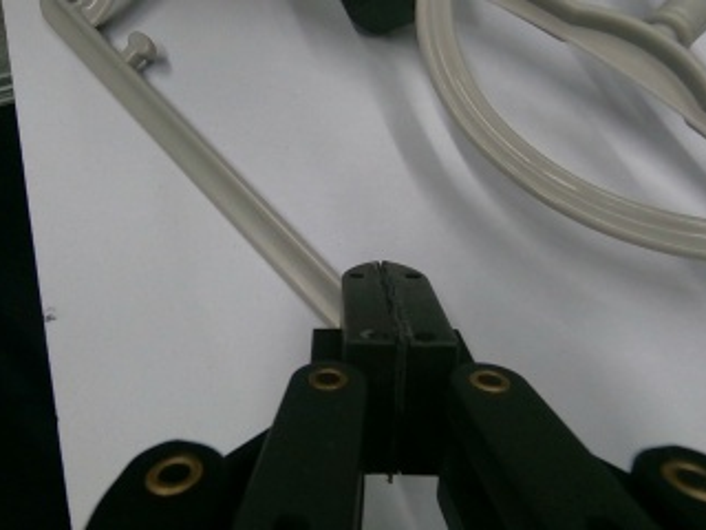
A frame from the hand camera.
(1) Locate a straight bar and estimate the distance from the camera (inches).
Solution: (230, 186), 5.6 inches
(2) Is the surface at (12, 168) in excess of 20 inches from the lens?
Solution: no
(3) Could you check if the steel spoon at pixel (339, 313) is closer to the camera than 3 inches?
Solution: steel spoon not visible
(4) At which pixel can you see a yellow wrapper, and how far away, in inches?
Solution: no yellow wrapper visible
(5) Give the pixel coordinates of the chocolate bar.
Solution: not in frame
